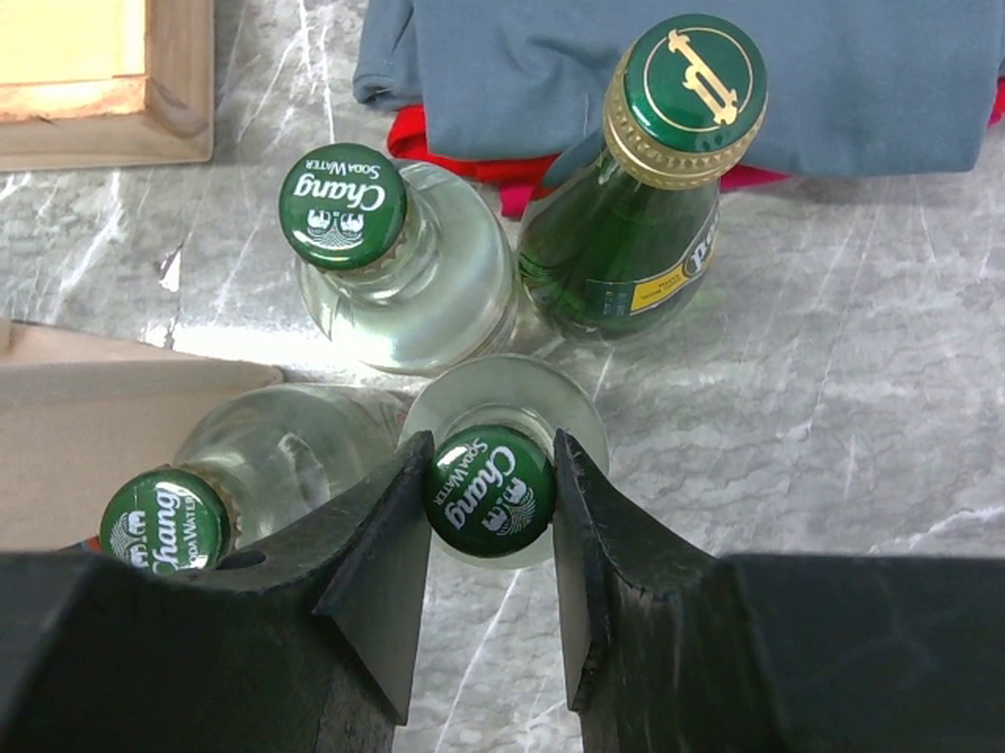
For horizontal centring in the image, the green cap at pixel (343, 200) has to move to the right.
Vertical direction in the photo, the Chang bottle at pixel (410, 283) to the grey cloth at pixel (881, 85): up.
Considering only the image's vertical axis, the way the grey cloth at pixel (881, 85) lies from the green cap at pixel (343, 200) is up.
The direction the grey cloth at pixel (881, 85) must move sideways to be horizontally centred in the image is left.
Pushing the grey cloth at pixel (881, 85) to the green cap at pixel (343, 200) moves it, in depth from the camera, closer
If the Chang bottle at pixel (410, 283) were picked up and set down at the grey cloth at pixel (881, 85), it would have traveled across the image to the right.
